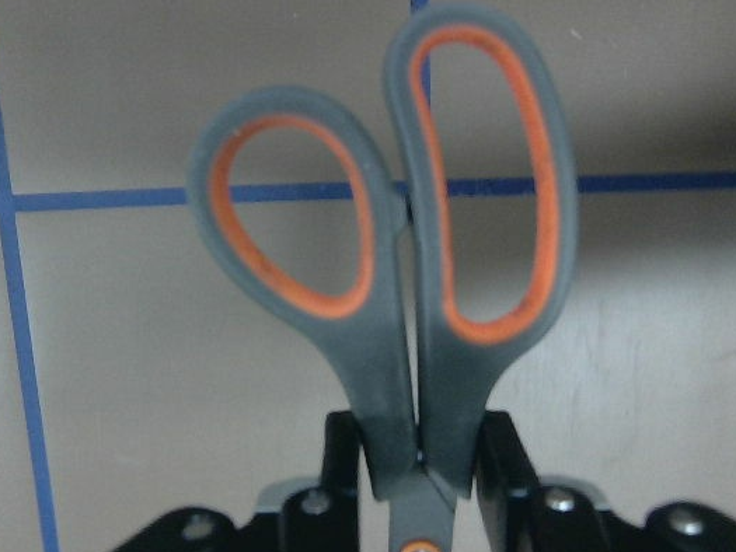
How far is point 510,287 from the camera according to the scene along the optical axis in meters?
0.377

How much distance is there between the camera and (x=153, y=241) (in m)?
0.372

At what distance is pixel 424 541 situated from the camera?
0.491 ft

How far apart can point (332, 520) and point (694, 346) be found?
34.1 cm

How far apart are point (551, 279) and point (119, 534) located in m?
0.358

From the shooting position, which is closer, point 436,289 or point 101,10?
point 436,289

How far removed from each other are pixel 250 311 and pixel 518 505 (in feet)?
0.920

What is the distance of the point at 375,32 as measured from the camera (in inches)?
13.86

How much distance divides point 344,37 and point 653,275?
8.63 inches

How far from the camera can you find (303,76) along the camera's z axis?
35.6cm

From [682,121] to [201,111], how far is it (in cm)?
26.3

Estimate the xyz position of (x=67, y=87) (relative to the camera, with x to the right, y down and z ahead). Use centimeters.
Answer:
(-16.2, -10.2, 35.7)

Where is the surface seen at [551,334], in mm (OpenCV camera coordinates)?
(107, 34, 382)

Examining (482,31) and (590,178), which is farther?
(590,178)

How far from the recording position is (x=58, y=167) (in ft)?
1.195

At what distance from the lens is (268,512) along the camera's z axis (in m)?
0.110

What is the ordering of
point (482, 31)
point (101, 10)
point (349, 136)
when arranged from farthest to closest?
point (101, 10) > point (482, 31) > point (349, 136)

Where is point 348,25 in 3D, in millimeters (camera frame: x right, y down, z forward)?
(-10, -133, 352)

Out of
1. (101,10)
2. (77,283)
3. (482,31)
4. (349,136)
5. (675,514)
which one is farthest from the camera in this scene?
(77,283)

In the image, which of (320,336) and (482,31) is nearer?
(320,336)

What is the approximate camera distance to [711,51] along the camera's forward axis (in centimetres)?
35.4

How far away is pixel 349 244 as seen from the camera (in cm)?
37.2

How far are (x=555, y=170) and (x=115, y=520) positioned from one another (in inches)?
13.56
